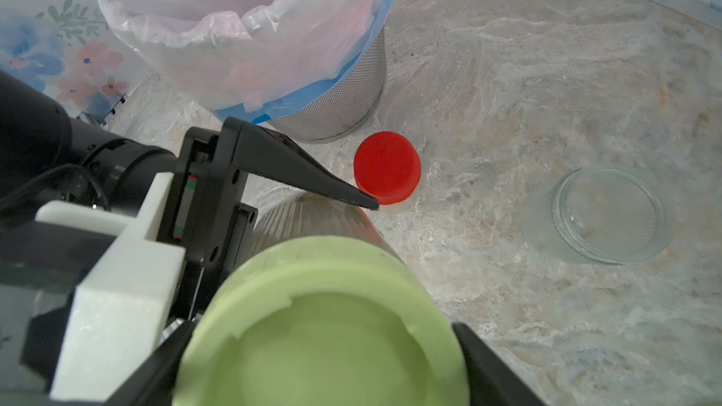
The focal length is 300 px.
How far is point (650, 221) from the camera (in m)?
0.245
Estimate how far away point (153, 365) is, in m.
0.075
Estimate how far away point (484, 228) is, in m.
0.387
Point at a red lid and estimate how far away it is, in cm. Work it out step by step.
Pixel: (388, 168)
Endpoints: (359, 147), (416, 187)
Size in the image = sqrt((416 - 359)^2 + (187 - 147)^2) = 70 px
Actual size ≈ 7.1 cm
Depth = focal length * actual size / size in the image = 300 * 7.1 / 70 = 30.4 cm
